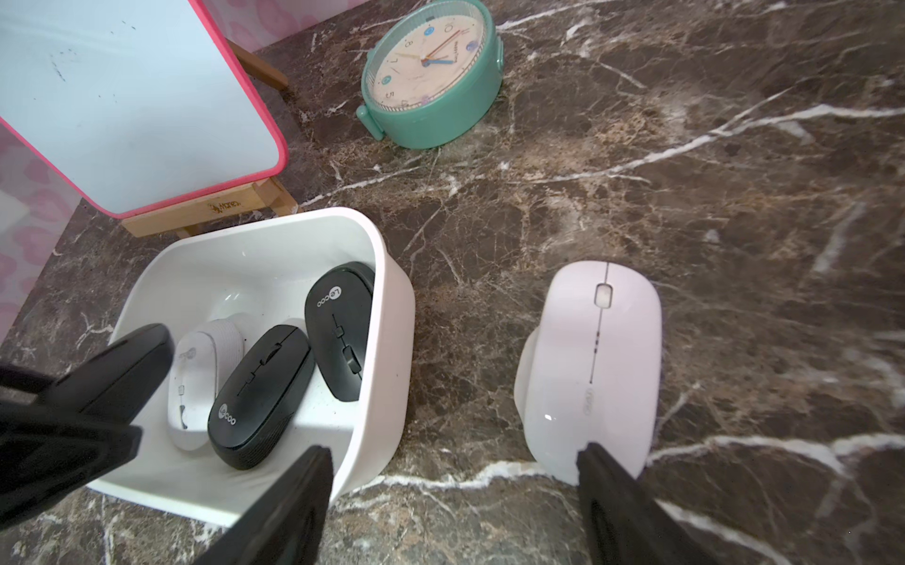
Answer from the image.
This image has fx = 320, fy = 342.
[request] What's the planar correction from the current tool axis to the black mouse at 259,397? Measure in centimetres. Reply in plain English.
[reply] The sideways and vertical offset from the gripper's axis to the black mouse at 259,397 is 13.3 centimetres to the left and 7.7 centimetres down.
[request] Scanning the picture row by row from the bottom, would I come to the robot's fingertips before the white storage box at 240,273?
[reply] Yes.
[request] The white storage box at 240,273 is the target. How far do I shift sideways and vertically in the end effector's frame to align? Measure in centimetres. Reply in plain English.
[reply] The alignment correction needed for the white storage box at 240,273 in the gripper's frame is 19.2 centimetres to the left and 3.4 centimetres down.
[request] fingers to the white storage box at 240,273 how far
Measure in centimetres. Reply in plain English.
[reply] The white storage box at 240,273 is located 27.8 centimetres from the end effector's fingertips.
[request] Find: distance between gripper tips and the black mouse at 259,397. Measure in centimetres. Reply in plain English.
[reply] The straight-line distance between the gripper tips and the black mouse at 259,397 is 18.4 centimetres.
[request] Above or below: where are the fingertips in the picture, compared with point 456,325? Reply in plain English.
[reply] In the picture, the fingertips are below point 456,325.
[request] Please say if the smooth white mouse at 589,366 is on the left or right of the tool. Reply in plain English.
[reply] The lateral correction needed for the smooth white mouse at 589,366 is to the right.
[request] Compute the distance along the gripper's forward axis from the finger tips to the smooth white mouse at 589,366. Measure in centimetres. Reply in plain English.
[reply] To be level with the smooth white mouse at 589,366, the gripper must still advance 5.7 centimetres.
